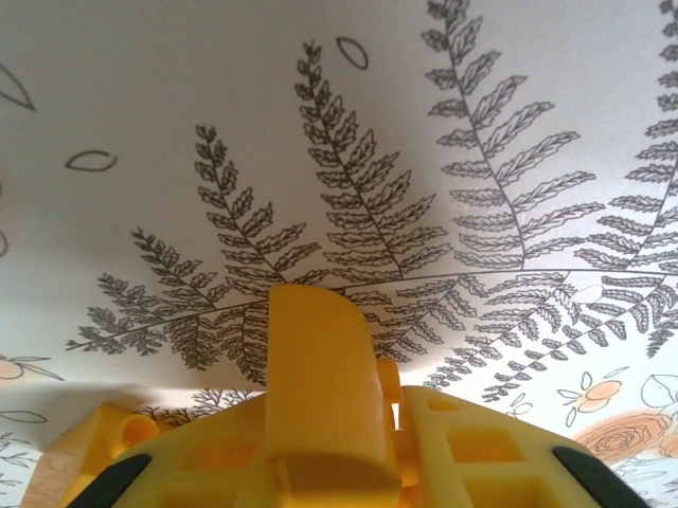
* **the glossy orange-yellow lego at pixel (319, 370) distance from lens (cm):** 6.9
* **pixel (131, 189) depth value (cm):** 6.1
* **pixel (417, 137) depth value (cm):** 6.2
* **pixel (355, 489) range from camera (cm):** 6.7
